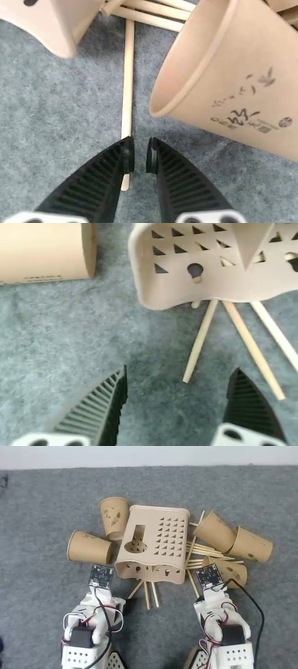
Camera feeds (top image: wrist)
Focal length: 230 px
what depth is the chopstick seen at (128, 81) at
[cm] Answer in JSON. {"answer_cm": 14.1}
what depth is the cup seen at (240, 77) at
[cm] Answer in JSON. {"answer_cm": 8.4}
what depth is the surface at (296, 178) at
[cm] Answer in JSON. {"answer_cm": 15.3}
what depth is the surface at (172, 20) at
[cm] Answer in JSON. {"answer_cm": 15.3}
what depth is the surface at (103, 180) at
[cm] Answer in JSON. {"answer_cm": 9.6}
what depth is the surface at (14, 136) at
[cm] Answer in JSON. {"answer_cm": 13.4}
